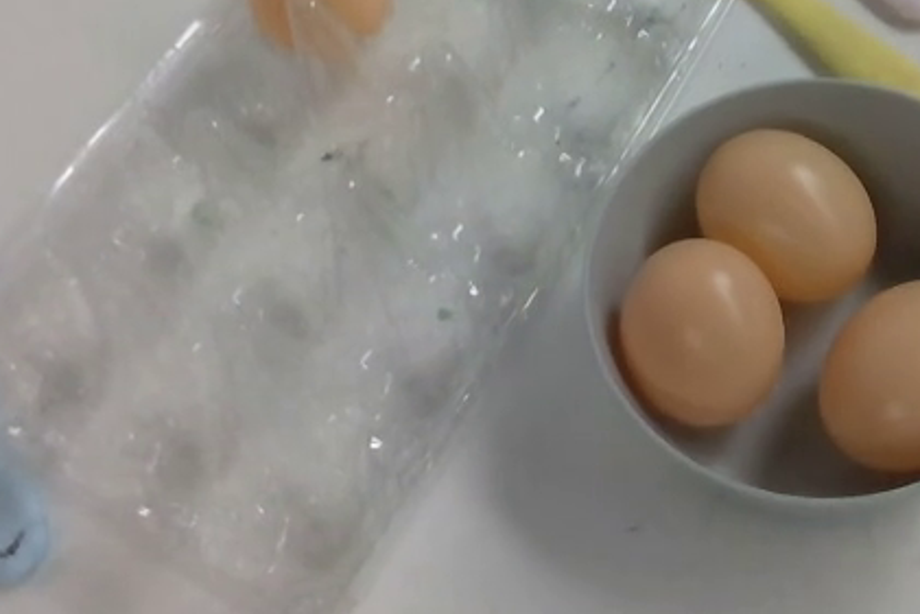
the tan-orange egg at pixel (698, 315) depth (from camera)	13.1 inches
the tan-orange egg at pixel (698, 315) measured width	1.7 inches
